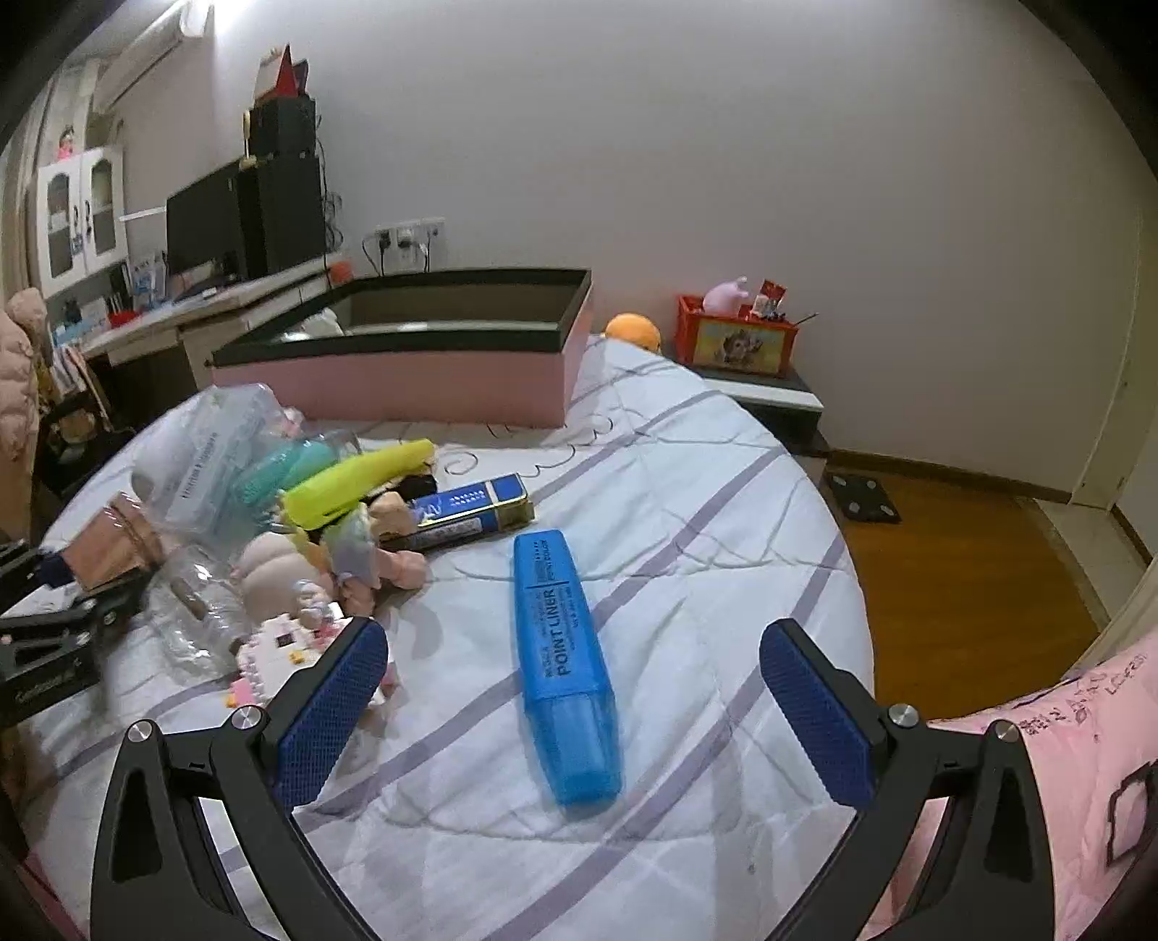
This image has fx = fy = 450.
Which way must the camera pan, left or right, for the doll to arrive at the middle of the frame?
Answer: Left
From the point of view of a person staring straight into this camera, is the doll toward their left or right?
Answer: Right
